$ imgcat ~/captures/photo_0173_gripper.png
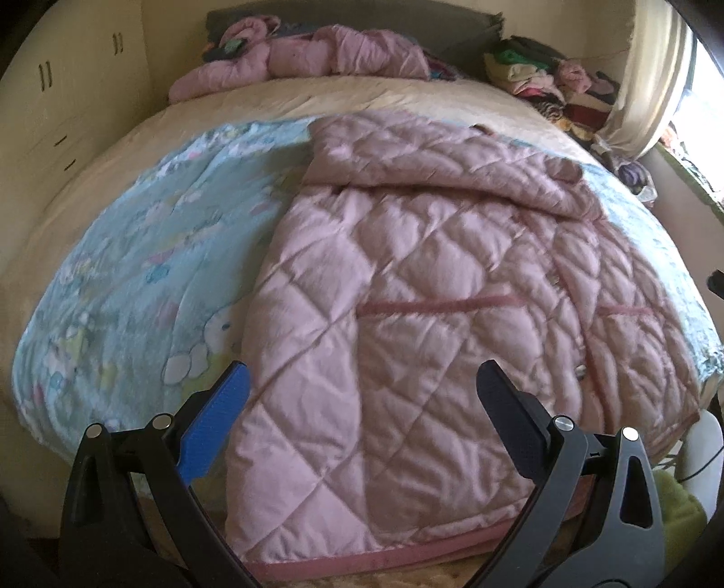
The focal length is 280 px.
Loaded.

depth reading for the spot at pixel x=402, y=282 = 220 mm
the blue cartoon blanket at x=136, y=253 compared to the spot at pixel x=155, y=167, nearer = the blue cartoon blanket at x=136, y=253
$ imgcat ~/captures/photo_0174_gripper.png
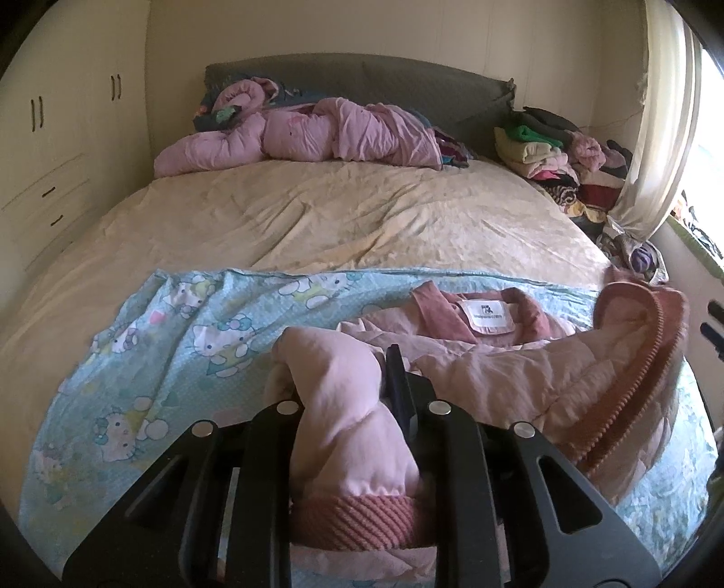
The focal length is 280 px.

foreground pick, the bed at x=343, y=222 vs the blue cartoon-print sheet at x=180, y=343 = the blue cartoon-print sheet
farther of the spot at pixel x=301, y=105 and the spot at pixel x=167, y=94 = the spot at pixel x=167, y=94
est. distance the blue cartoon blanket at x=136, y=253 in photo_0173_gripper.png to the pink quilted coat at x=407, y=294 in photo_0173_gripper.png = 334 mm
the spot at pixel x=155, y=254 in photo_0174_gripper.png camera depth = 514 mm
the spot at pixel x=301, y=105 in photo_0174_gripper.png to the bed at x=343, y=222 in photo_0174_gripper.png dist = 886 mm
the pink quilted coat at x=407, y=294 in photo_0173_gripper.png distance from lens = 211 mm
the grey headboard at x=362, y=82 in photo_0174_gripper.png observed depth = 1382 mm
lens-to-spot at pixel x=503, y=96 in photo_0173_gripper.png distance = 1087 mm
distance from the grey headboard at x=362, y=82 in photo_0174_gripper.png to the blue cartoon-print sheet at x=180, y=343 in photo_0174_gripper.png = 1736 mm
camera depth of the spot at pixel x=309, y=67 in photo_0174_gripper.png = 1331 mm
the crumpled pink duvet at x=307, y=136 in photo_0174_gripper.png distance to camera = 1029 mm
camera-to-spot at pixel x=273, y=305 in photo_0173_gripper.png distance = 196 mm
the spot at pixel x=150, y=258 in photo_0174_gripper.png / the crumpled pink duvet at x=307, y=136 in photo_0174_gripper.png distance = 814 mm
